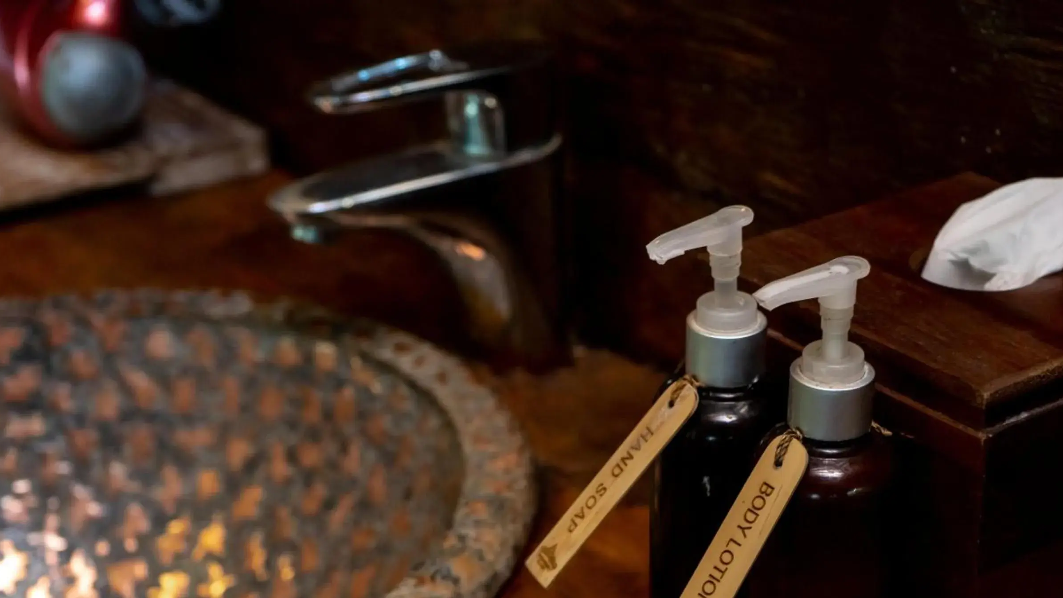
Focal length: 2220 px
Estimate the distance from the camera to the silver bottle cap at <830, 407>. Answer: 70.5 centimeters
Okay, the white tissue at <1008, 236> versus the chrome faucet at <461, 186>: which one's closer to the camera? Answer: The white tissue
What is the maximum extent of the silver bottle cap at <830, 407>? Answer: 2.7 centimeters
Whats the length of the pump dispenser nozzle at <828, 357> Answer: 5.6 centimeters
